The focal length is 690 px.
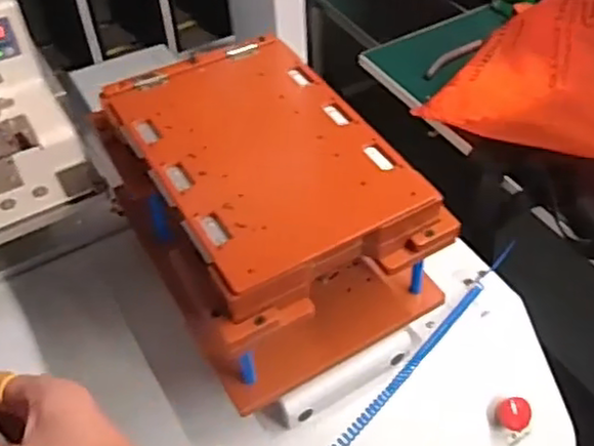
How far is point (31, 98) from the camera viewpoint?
1.929 ft

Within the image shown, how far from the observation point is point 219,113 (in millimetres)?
563

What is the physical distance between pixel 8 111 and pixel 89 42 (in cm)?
102.0

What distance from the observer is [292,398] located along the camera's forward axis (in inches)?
21.52

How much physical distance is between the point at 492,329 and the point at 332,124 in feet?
0.802

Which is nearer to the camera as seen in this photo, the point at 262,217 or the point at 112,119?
the point at 262,217

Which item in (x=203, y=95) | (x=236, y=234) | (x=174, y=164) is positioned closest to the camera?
(x=236, y=234)

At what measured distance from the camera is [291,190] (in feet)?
1.631

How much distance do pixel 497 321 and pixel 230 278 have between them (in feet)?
0.956

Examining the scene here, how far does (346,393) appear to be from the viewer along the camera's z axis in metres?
0.568

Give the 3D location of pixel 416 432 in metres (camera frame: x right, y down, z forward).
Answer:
(0.103, 0.178, 0.596)

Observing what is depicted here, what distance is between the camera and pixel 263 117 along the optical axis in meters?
0.556

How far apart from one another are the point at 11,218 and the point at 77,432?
0.320 m

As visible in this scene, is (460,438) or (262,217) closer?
(262,217)

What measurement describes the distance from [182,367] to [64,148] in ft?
0.682

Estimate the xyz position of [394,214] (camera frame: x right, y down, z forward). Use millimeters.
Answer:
(69, -6, 479)

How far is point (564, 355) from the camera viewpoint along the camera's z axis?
4.118ft

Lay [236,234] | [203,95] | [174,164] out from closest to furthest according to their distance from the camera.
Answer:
[236,234] < [174,164] < [203,95]

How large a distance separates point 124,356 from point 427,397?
0.865 ft

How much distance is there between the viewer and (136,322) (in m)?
0.652

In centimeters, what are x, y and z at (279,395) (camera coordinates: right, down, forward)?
(-1.2, 13.0, 53.9)

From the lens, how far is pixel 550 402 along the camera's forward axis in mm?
625
